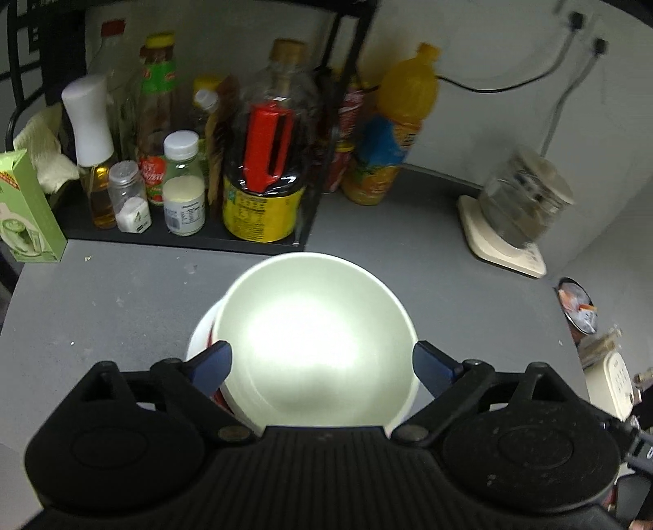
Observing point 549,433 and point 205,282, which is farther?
point 205,282

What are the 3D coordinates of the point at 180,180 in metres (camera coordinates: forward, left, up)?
(0.313, 0.167, 0.105)

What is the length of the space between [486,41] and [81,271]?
0.68m

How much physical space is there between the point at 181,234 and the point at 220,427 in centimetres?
34.8

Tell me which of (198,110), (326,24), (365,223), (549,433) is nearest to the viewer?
(549,433)

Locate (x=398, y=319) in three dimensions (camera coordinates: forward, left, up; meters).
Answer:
(0.238, -0.059, -0.038)

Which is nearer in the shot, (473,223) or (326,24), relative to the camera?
(326,24)

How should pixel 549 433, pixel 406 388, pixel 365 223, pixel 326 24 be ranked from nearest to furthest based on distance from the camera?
pixel 549 433, pixel 406 388, pixel 326 24, pixel 365 223

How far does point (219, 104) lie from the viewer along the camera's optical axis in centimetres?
28.1

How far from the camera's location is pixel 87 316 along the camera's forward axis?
0.28 meters

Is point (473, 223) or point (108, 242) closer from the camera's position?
point (108, 242)

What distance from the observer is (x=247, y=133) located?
0.27 m

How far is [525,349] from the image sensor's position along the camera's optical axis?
0.43 m

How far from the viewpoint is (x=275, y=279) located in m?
0.23

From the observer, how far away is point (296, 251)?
1.287 ft

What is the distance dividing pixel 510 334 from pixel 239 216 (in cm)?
45.7

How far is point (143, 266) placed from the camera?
0.34 metres

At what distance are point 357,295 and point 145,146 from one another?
297 millimetres

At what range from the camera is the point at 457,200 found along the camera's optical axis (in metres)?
0.58

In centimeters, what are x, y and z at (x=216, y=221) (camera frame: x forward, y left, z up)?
(39.1, 14.6, 6.7)

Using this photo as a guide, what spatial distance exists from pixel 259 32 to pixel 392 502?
472 mm

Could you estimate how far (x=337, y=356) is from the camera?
0.24 metres

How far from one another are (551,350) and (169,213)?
2.204ft
